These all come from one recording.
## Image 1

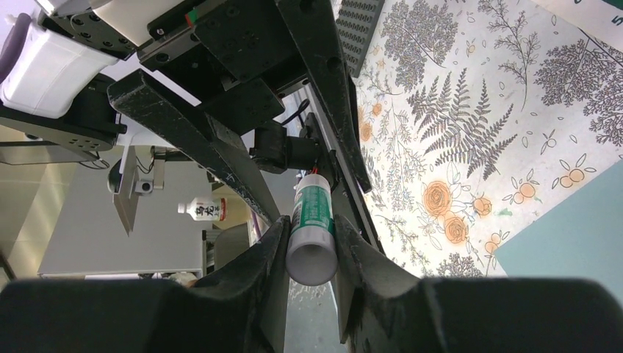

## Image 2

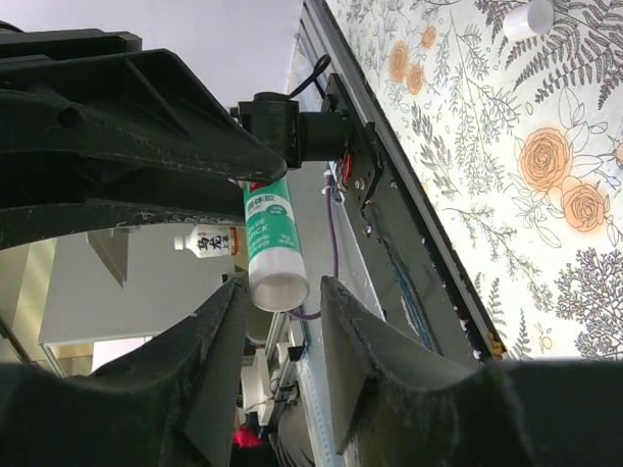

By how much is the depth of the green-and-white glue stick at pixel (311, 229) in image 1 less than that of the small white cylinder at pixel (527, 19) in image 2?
5.4 in
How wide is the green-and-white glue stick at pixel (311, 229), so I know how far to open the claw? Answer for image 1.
~0.6 in
